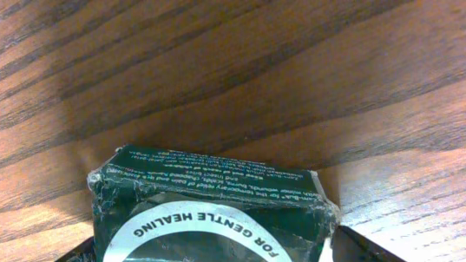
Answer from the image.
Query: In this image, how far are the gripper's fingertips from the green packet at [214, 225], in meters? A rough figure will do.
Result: 0.03 m
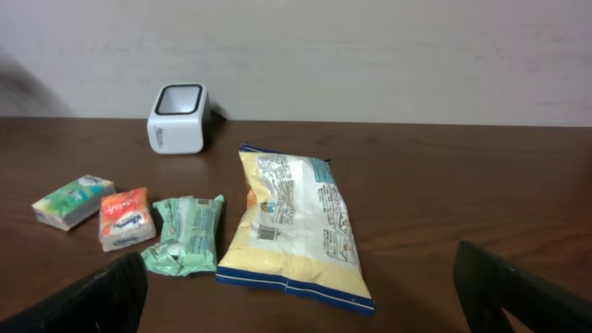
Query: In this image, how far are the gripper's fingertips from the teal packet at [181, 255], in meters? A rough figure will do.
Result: 0.21 m
